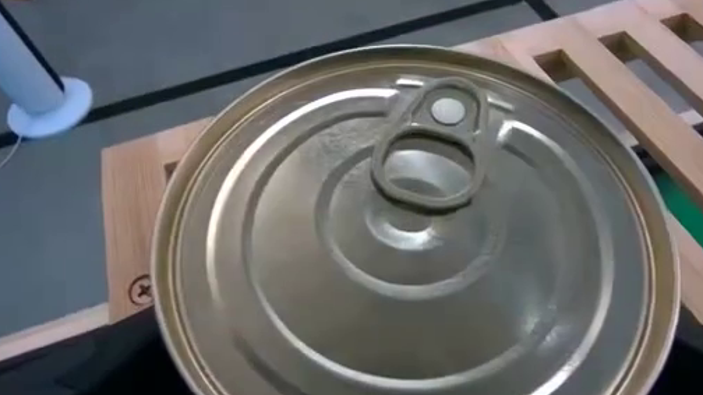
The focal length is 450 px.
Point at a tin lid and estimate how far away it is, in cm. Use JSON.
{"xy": [419, 253], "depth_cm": 7.9}
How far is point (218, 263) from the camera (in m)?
0.080
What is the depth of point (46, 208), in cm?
140.1
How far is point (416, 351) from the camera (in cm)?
7.3
